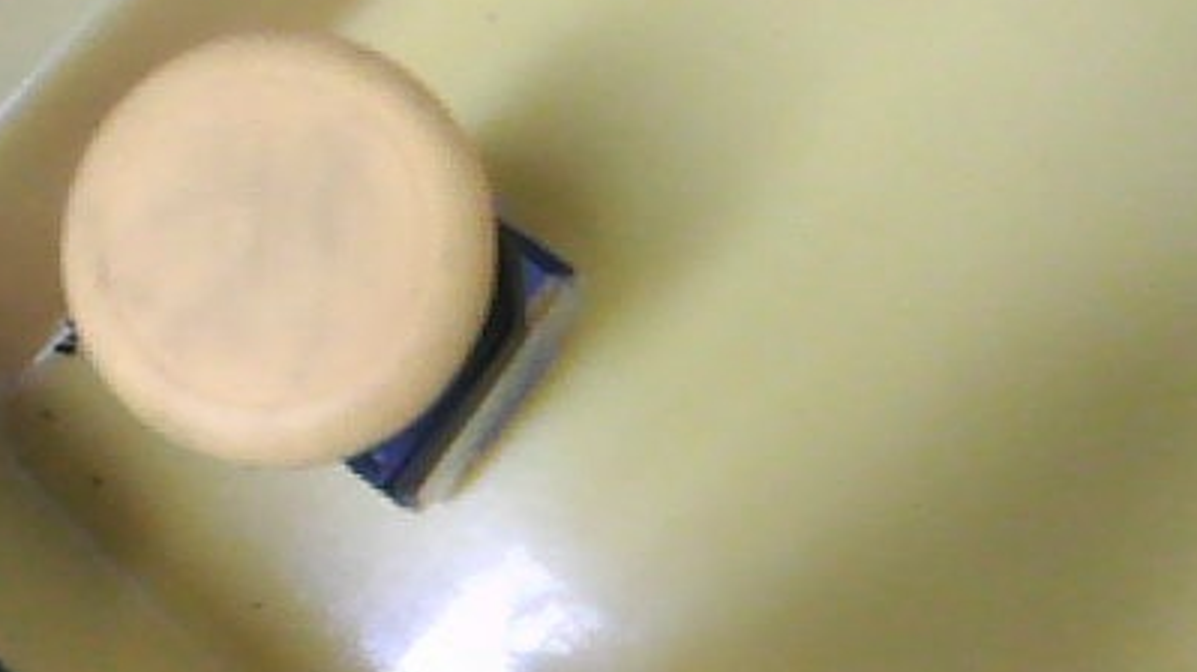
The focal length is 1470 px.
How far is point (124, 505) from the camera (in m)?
0.210
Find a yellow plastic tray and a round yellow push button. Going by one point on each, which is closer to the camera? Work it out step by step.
Yellow plastic tray: at (1000, 484), depth ≈ 19.7 cm
Round yellow push button: at (280, 223), depth ≈ 13.0 cm
Compare the depths: 13.0 < 19.7
Closer to the camera: round yellow push button
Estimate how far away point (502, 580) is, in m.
0.204
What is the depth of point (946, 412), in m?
0.198
